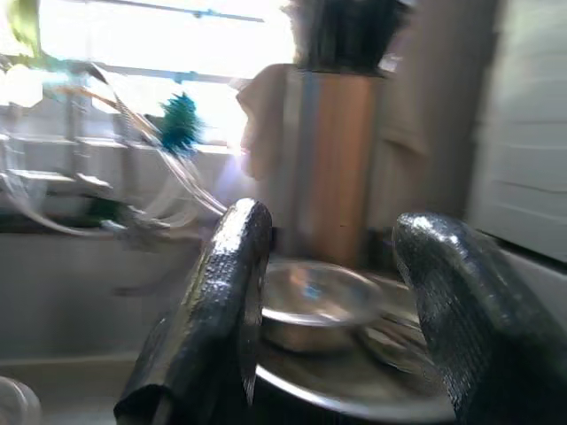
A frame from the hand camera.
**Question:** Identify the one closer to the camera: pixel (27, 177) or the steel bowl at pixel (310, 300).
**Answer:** The steel bowl at pixel (310, 300).

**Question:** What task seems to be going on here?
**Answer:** The gripper seems to be reaching toward a shiny metal bowl, perhaps to pick it up.

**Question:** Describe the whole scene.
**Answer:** Two dark gripper fingers point toward shiny metal dishware, including a bowl, in what looks like a kitchen. Behind it stands a tall, shiny upright object with dark items at the top, and a bright window with horizontal bars is on the left. Pale tubes or wires and a blue-green bristly object are near the window, and the image is blurry.

